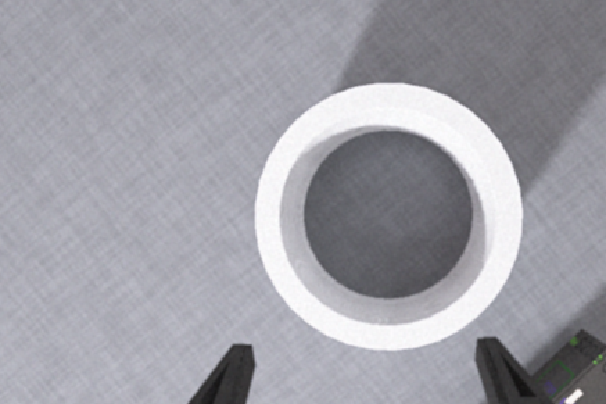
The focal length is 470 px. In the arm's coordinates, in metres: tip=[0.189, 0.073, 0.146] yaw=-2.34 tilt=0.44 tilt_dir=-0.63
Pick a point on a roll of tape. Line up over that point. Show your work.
Roll of tape: at (418, 308)
Going straight down, the gripper lands at: (377, 278)
Error right in the image: about 0.015 m
Error up in the image: about -0.007 m
Image right, in the arm's axes = (cos(yaw), sin(yaw)) = (cos(-2.34), sin(-2.34)) = (-0.696, -0.718)
Image up, in the arm's axes = (-sin(yaw), cos(yaw)) = (0.718, -0.696)
Move = error right * image right + error up * image up = 0.015 * (-0.696, -0.718) + (-0.007) * (0.718, -0.696) = (-0.015, -0.006) m
Target = tip + move = (0.189, 0.073) + (-0.015, -0.006) = (0.174, 0.067) m
Length of the move = sqrt((-0.015)^2 + (-0.006)^2) = 0.016 m
Already lined up (within 0.02 m)? 0.016 < 0.02, so yes
